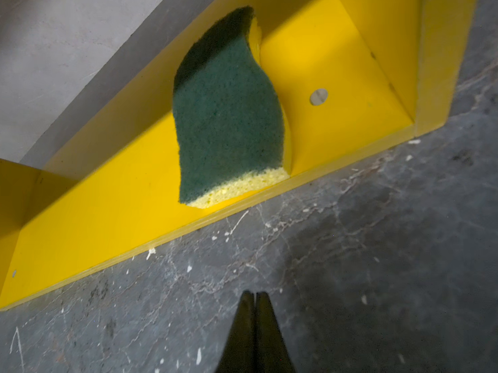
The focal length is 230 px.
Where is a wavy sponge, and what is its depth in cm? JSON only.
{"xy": [233, 133], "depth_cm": 11.8}
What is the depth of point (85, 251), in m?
0.211
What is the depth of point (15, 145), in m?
0.559
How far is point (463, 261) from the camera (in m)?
0.080
